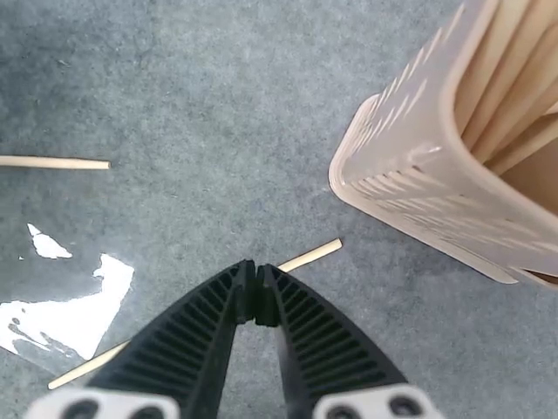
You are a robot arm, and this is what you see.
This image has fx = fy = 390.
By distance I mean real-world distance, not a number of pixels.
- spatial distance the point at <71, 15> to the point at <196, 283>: 18.3 centimetres
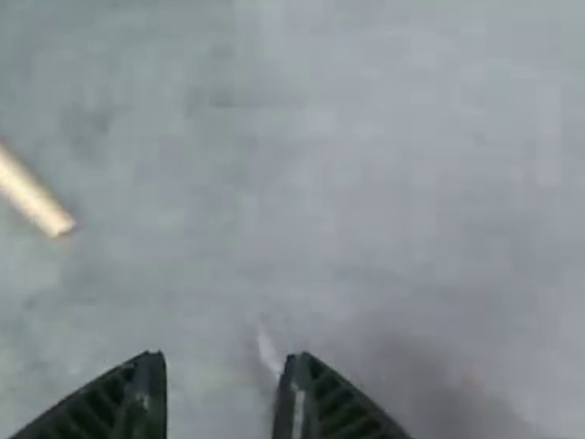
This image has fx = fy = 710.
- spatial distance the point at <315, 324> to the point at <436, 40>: 8.4 centimetres
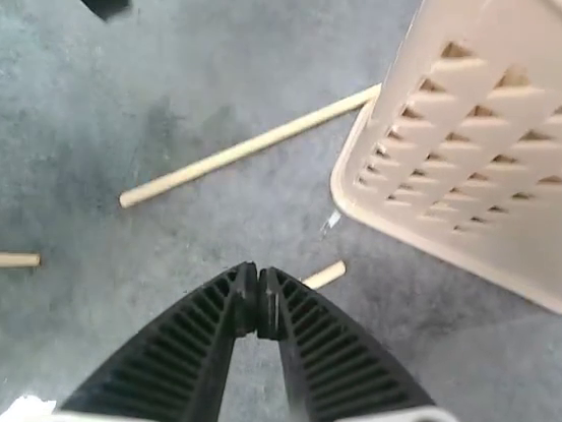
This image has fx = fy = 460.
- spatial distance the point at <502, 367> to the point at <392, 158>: 12.0 centimetres
